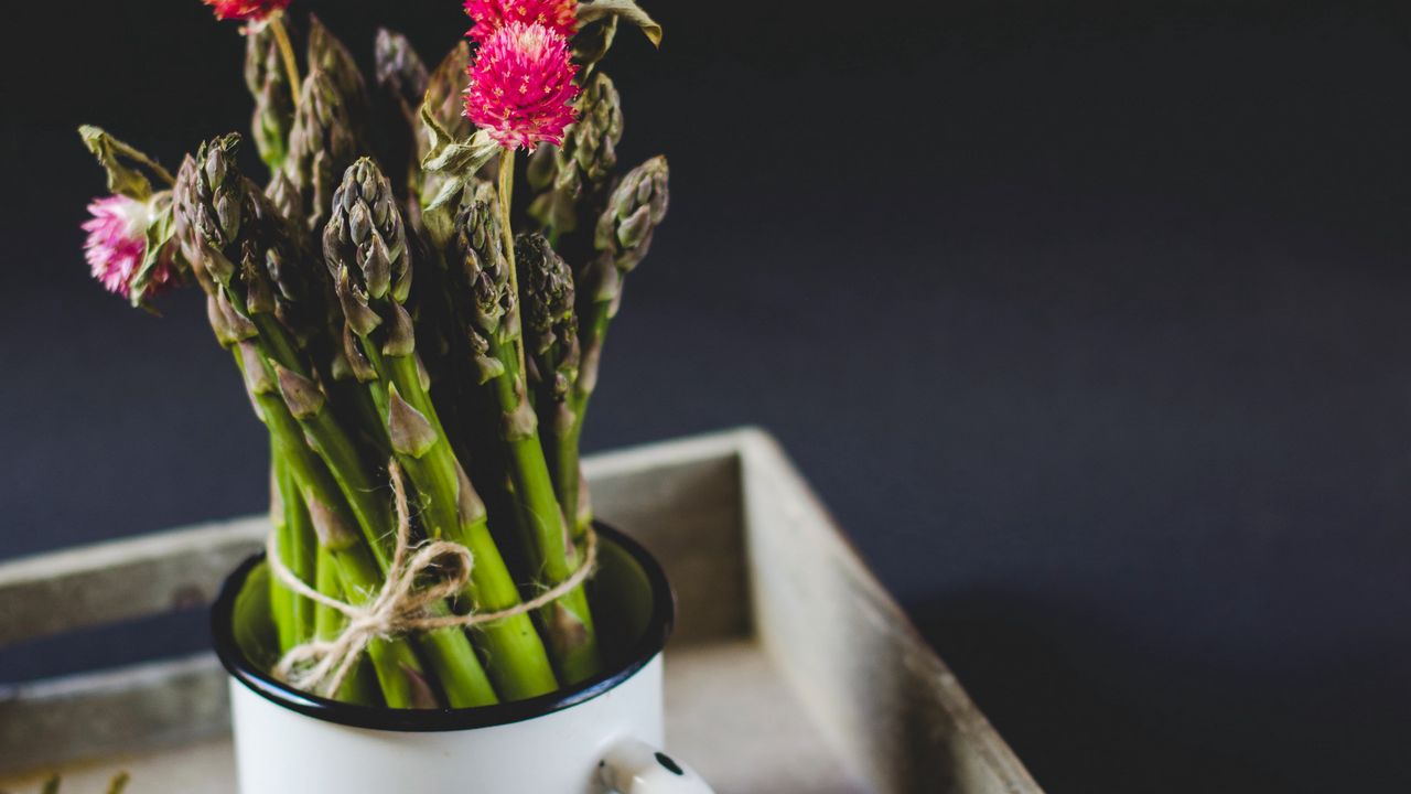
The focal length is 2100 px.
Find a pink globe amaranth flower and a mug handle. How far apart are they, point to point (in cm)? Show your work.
Pink globe amaranth flower: pixel (523, 86), depth ≈ 36.8 cm
Mug handle: pixel (646, 772), depth ≈ 41.2 cm
Difference in the image plane ≈ 13.0 cm
Depth difference = 41.2 - 36.8 = 4.4 cm
Distance = √(difference in the image plane² + depth difference²) = √(13.0² + 4.4²) = 13.7 cm
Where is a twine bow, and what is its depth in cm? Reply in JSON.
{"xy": [398, 602], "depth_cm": 40.6}
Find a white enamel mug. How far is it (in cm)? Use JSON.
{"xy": [466, 738], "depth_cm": 40.4}
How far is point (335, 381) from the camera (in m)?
0.411
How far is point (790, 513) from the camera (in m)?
0.534
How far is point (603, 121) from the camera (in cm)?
42.1
